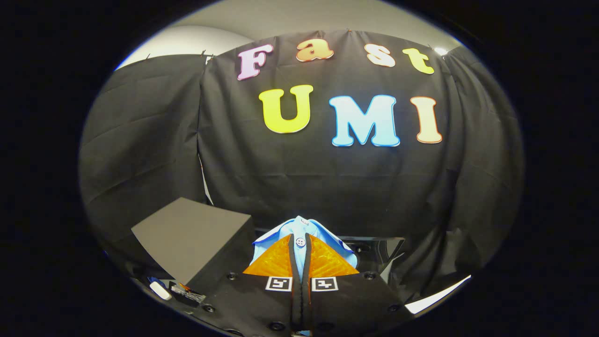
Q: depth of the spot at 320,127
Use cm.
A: 77.7 centimeters
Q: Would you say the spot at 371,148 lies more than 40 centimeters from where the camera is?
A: yes
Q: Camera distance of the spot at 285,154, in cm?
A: 86.6 centimeters
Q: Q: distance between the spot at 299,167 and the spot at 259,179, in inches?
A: 10.7 inches
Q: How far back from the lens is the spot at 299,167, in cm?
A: 86.8 centimeters
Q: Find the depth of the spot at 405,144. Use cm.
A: 64.7 centimeters
